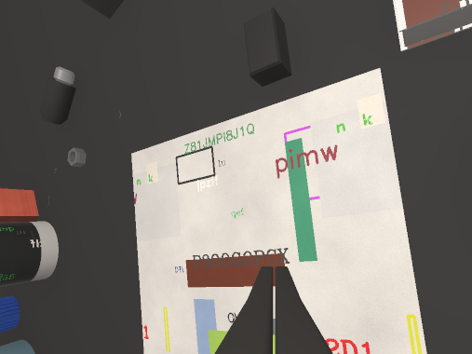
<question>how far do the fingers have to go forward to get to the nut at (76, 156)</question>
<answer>Approx. 17.7 centimeters.</answer>
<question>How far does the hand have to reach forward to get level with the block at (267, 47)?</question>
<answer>Approx. 9.3 centimeters.</answer>
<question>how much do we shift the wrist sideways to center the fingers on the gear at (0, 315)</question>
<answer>Left 31.1 centimeters.</answer>
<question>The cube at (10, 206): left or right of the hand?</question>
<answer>Left.</answer>
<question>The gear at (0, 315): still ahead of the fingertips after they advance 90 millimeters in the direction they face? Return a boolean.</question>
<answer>True</answer>
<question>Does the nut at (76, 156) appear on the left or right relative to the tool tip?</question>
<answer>Left.</answer>
